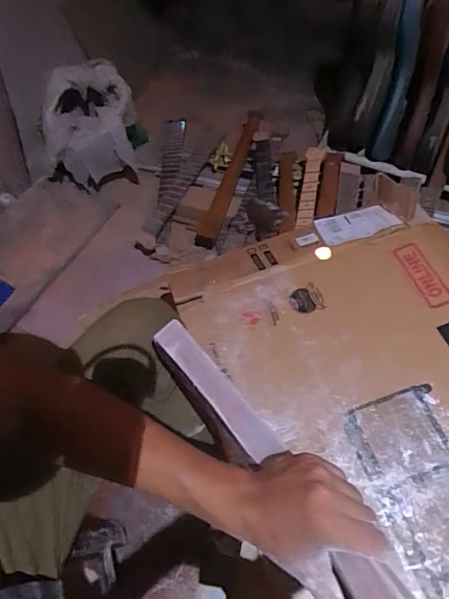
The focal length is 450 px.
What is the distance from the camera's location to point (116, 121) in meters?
1.303

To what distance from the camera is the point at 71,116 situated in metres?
1.333

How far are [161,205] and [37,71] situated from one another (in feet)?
1.677

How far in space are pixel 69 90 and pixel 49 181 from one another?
0.963ft

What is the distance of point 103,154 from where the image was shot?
52.02 inches

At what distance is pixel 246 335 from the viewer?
2.562ft

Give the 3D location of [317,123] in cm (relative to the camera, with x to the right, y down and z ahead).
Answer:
(35.5, -66.8, 170.8)

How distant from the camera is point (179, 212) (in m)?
1.381

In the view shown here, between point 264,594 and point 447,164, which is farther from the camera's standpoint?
point 447,164

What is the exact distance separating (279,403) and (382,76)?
1.067m

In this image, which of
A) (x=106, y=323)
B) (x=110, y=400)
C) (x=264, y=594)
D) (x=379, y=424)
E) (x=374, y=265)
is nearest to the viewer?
(x=110, y=400)

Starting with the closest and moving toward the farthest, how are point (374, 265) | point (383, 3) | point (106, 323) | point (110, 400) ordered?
point (110, 400) → point (106, 323) → point (374, 265) → point (383, 3)

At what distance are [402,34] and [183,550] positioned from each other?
143.5cm

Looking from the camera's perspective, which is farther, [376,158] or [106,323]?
[376,158]

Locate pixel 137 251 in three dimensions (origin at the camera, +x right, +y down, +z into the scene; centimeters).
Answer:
(-26.8, -14.8, 138.9)

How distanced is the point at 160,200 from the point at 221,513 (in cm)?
112.2

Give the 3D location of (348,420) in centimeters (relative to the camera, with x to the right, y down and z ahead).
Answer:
(19.3, 18.7, 69.7)

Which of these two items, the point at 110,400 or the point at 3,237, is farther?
the point at 3,237

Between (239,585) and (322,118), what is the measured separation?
4.988 ft

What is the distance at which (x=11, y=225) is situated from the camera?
1.405 m

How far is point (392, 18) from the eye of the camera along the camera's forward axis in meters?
1.242

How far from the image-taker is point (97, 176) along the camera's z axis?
134.9 cm

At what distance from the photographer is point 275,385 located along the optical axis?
0.738 metres
